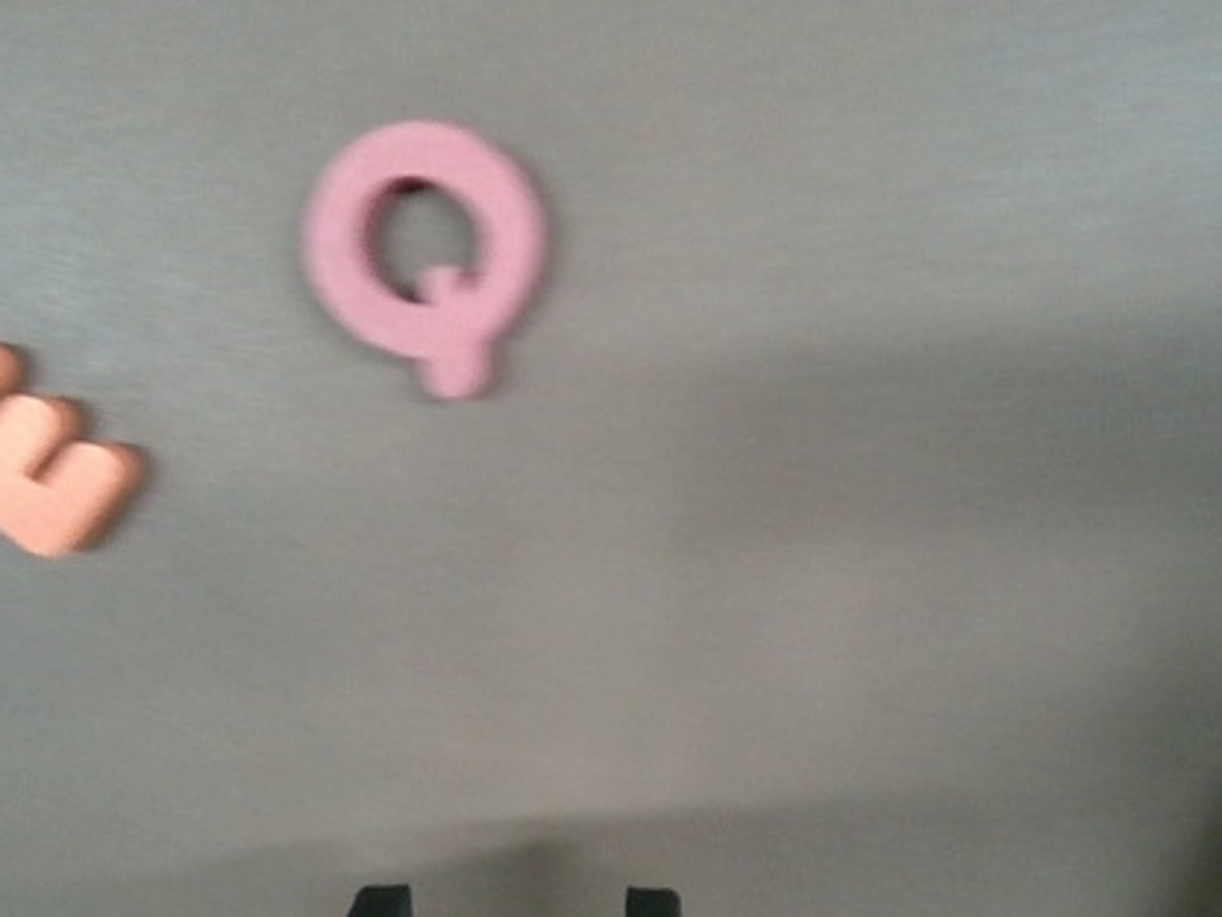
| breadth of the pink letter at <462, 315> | 0.034 meters. |
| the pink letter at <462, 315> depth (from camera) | 0.164 meters. |
